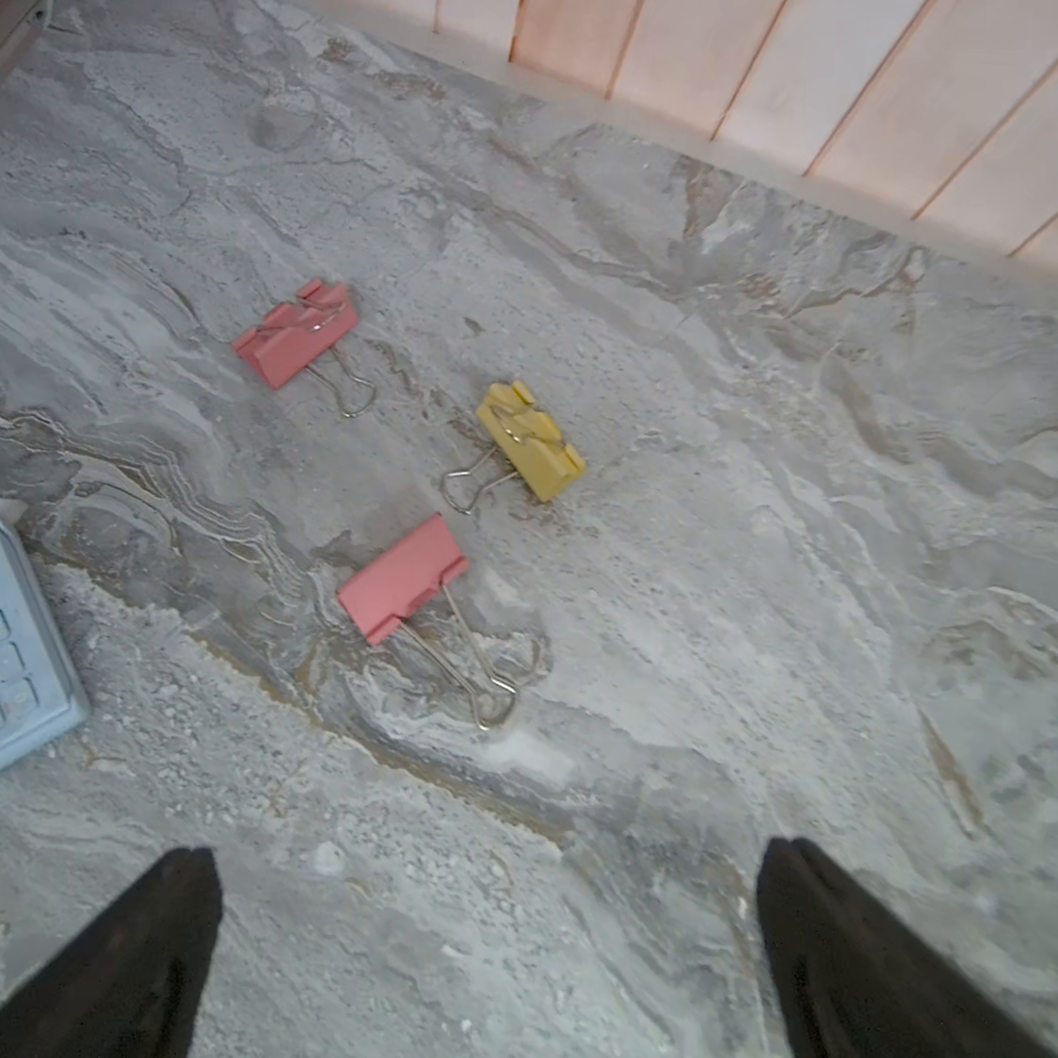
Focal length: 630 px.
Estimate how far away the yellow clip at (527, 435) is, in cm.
25.7
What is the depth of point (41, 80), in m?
0.308
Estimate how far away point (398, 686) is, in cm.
24.5
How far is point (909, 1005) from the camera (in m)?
0.062
